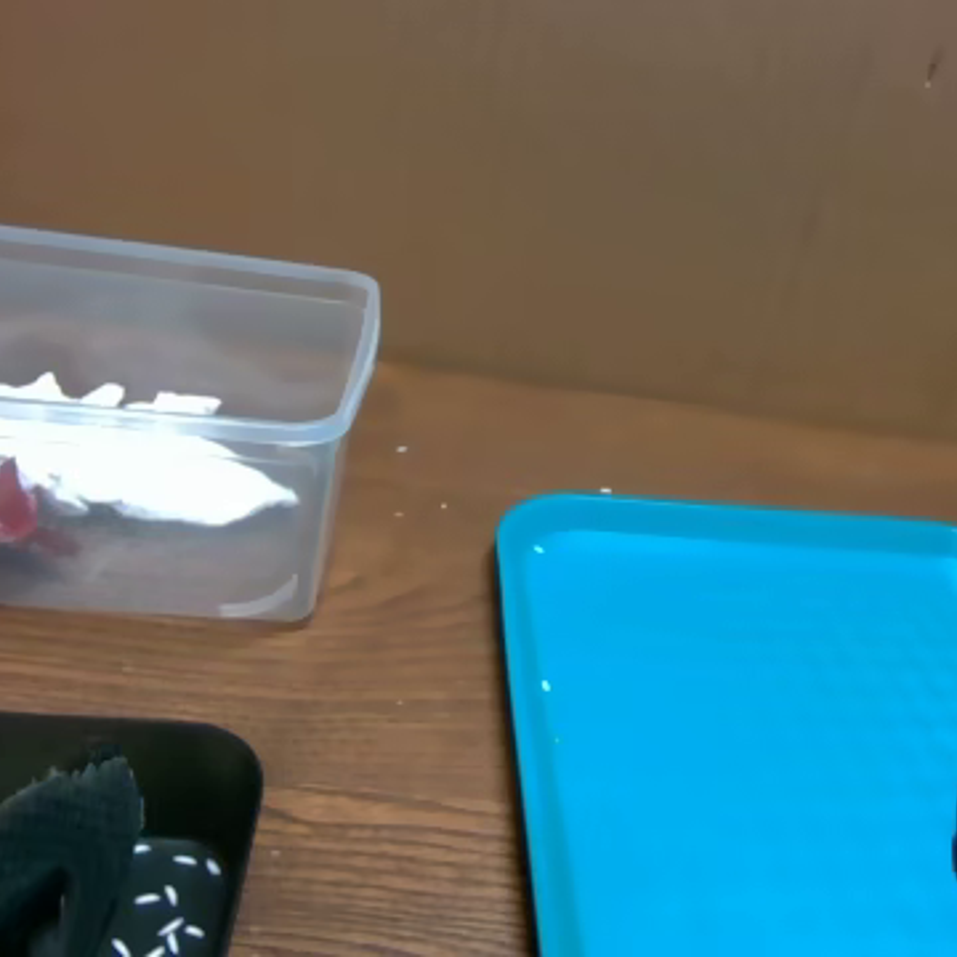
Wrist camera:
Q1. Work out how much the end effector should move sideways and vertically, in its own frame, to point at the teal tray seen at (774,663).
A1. Right: 10.1 cm / down: 17.3 cm

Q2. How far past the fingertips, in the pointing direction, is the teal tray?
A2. Approx. 24.3 cm

